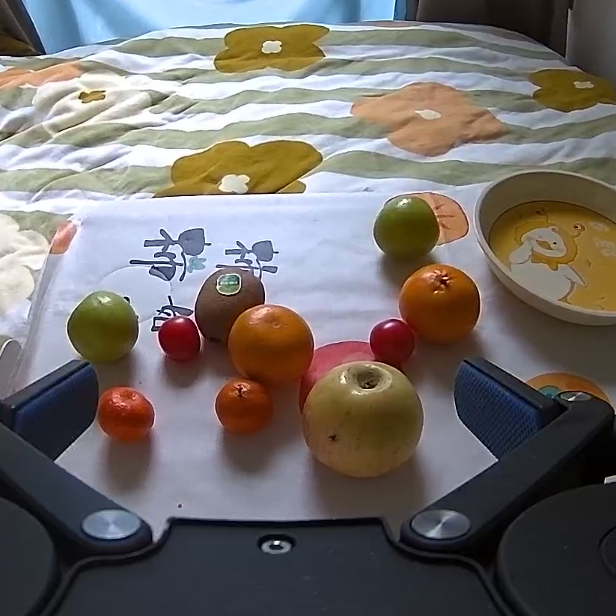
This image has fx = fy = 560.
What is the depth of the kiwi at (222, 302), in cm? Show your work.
Real size ≈ 5.8 cm
Endpoints: (199, 329), (251, 272)
Apparent size = √((251 − 199)² + (329 − 272)²) = 77 px
Depth = focal length × real size / apparent size = 560 × 5.8 / 77 = 42.2 cm
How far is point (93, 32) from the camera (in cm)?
168.4
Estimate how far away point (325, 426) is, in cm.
30.8
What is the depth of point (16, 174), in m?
0.999
